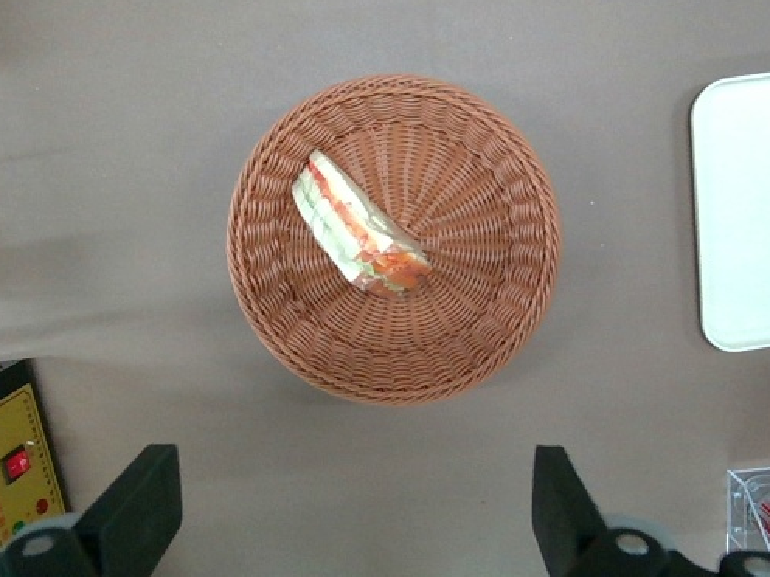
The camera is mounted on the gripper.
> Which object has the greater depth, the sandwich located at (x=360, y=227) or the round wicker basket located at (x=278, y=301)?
round wicker basket
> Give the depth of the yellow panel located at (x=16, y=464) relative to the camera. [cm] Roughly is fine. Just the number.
56
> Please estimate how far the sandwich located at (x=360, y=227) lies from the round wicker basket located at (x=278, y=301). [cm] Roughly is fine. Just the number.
13
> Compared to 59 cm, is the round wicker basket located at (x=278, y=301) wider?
no
